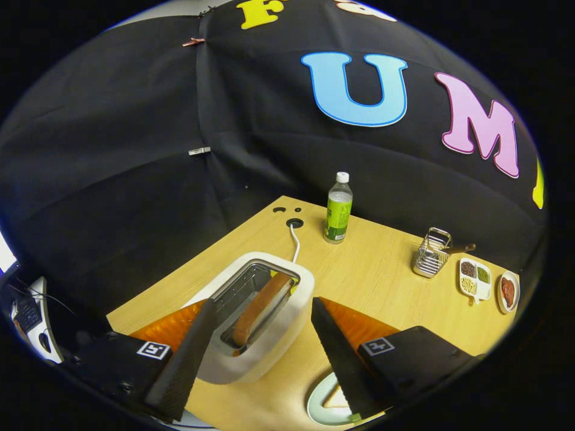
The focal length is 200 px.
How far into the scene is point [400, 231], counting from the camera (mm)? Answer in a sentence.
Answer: Point [400, 231] sits 566mm from the camera.
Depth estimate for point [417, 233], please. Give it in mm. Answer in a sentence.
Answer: The depth of point [417, 233] is 581mm.
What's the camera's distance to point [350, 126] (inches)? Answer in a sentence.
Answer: Seen from the camera, point [350, 126] lies at a depth of 21in.
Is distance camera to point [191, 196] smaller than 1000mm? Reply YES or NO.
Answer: YES
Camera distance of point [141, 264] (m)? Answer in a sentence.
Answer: Relative to the camera, point [141, 264] sits at a depth of 0.62m.
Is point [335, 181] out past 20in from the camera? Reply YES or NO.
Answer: YES
